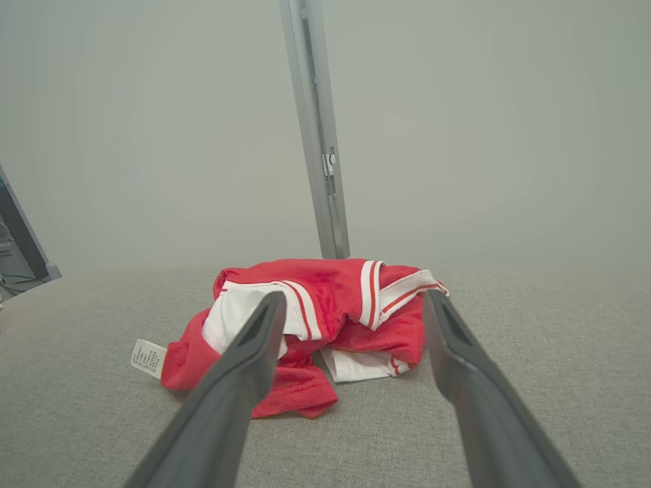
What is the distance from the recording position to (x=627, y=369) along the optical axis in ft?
0.74

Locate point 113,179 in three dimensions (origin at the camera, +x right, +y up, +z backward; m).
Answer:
(-0.558, 0.167, -0.930)

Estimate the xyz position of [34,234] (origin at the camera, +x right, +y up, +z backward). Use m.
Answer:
(-0.922, 0.030, -1.104)

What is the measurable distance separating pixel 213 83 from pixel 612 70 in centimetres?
74.7

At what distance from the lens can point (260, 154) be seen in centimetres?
78.2

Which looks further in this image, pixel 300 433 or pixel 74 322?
pixel 74 322

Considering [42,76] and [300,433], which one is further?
[42,76]

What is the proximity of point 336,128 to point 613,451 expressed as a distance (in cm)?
67.8

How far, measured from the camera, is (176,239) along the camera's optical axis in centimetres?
94.5

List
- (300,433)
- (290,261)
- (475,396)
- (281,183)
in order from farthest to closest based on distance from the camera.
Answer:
(281,183), (290,261), (300,433), (475,396)

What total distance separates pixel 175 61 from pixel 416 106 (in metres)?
0.52

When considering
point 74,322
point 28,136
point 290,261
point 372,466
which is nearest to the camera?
point 372,466

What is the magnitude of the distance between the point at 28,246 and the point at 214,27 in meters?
1.37

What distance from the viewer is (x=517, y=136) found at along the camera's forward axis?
2.010ft

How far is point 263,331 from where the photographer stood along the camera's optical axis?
85 millimetres

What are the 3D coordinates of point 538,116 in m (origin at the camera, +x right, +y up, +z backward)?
(0.384, 0.230, -0.590)

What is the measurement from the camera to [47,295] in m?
0.53

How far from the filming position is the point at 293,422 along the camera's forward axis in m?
0.23

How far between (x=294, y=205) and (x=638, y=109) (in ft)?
2.22

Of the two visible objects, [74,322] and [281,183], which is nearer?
[74,322]

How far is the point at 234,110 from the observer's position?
76.3 centimetres

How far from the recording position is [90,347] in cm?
35.6

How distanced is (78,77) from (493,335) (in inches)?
41.00
